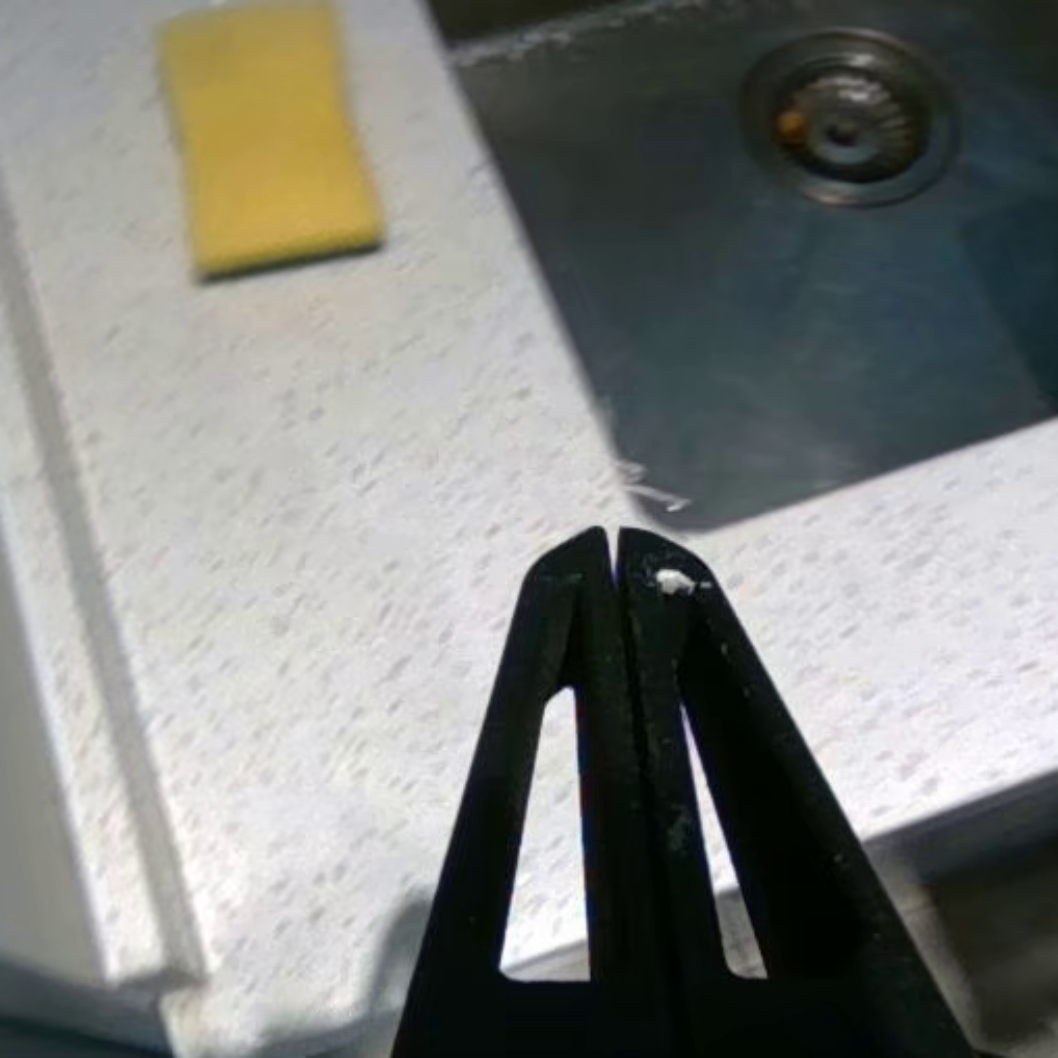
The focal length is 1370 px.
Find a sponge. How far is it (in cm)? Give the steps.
Location: (271, 134)
Endpoints: (180, 150), (351, 118)
Apparent span = sqrt((351 - 180)**2 + (150 - 118)**2) = 174 px
Real span ~ 5.5 cm
Depth = focal length * real span / apparent span = 1370 * 5.5 / 174 = 43.3 cm
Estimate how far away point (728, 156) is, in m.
0.740
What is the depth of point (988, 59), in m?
0.758
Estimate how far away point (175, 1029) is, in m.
0.353
